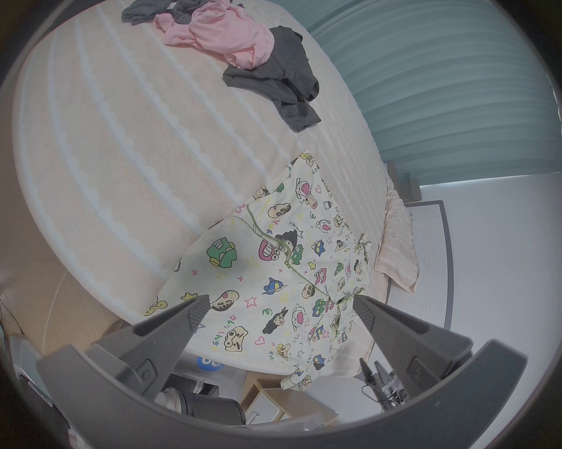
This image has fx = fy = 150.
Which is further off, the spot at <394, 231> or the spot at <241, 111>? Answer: spot at <394, 231>
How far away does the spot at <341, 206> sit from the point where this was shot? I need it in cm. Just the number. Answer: 46.5
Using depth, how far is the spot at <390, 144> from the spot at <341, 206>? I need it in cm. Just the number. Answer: 130.0
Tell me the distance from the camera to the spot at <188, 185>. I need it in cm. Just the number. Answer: 19.2
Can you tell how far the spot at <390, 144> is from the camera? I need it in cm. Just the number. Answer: 115.3
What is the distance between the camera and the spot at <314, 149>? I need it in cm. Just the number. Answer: 39.2
